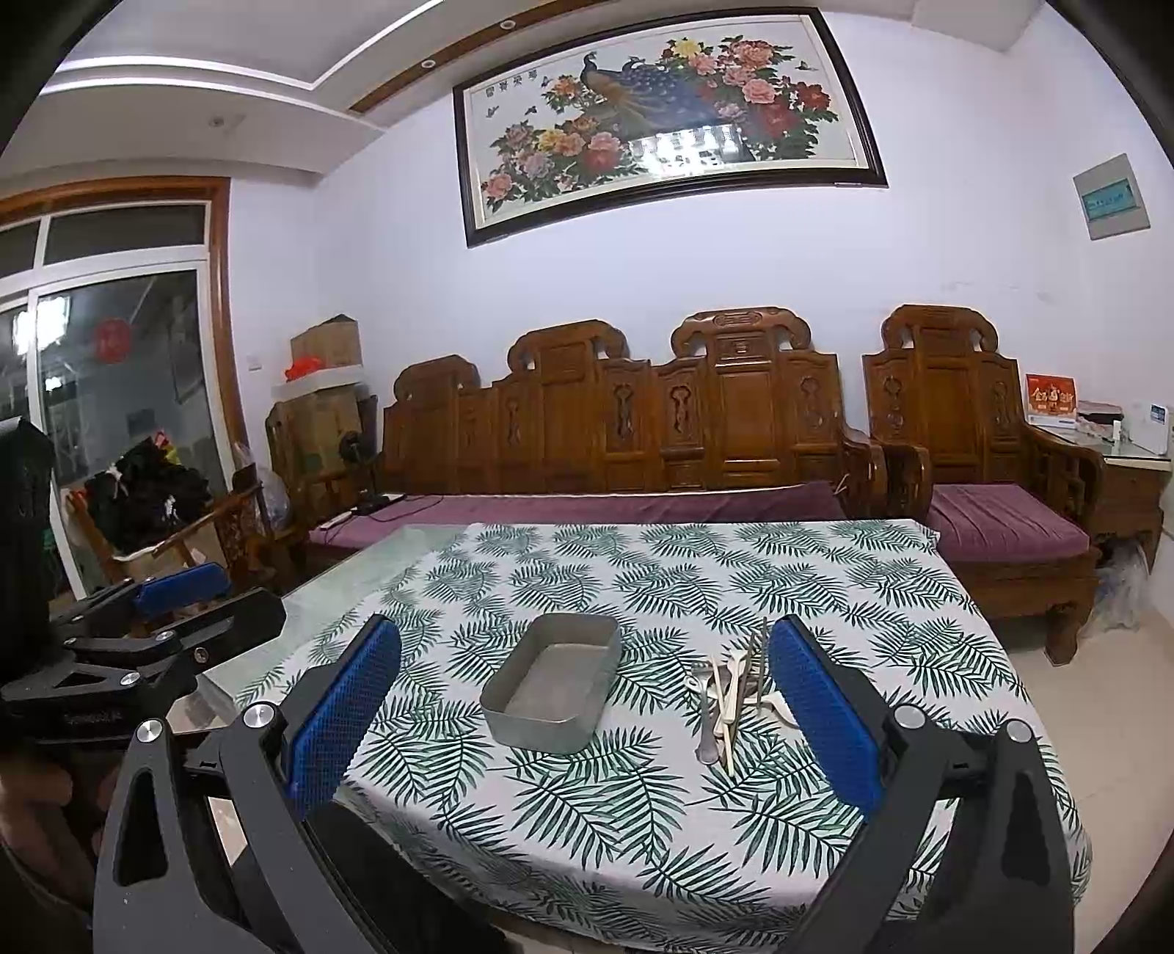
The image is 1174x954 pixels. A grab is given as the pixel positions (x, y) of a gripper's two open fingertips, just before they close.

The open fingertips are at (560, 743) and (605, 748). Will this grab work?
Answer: No

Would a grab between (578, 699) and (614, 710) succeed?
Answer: Yes

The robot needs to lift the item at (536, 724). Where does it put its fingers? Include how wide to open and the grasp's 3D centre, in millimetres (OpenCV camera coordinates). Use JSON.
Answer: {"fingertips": [[577, 699], [615, 714]], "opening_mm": 54, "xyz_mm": [12, 238, 471]}

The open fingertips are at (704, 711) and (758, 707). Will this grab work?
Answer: Yes

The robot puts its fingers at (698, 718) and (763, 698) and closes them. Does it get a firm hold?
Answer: No

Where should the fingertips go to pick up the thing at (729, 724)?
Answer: [[709, 709], [751, 711]]

